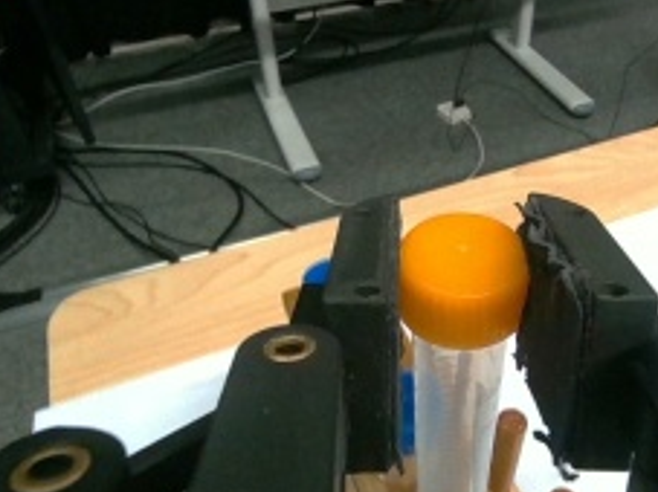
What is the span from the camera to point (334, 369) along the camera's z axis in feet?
0.223

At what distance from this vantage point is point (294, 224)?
1361 millimetres

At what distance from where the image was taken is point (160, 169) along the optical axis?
1556mm

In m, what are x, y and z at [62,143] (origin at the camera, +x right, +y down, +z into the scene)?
(-0.646, -0.254, 1.619)

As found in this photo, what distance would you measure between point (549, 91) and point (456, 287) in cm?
169.3

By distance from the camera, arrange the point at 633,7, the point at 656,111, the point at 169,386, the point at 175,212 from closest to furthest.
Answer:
1. the point at 169,386
2. the point at 175,212
3. the point at 656,111
4. the point at 633,7

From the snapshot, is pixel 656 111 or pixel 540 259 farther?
pixel 656 111

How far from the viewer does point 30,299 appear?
4.106 ft

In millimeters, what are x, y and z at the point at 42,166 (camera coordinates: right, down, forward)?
(-599, -170, 1400)

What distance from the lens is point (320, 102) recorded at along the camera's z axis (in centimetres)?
171.3

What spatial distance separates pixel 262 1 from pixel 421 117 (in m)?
0.483

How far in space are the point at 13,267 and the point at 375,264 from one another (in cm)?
140.6

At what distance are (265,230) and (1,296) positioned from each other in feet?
1.632

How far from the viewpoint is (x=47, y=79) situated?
4.837ft

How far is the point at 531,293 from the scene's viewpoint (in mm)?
91

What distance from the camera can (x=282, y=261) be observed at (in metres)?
0.403

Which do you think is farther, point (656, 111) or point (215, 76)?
point (215, 76)
